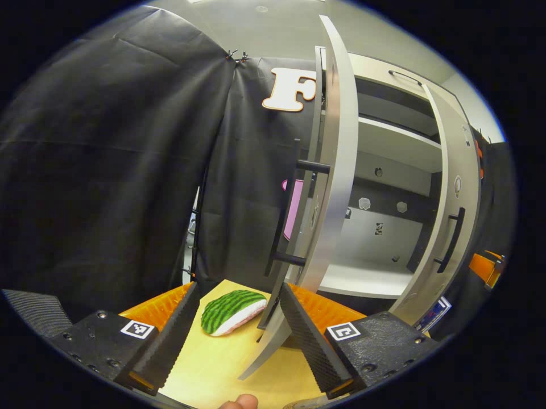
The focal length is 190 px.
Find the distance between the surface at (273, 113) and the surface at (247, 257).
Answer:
0.823 m
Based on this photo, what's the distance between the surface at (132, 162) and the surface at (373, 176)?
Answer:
0.884 m
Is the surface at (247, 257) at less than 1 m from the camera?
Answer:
yes
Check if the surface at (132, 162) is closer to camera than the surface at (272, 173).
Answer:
yes
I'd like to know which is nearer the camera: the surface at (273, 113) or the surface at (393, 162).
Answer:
the surface at (393, 162)
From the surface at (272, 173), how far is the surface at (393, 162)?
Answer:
0.537 m
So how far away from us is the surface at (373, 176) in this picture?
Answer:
0.630 m
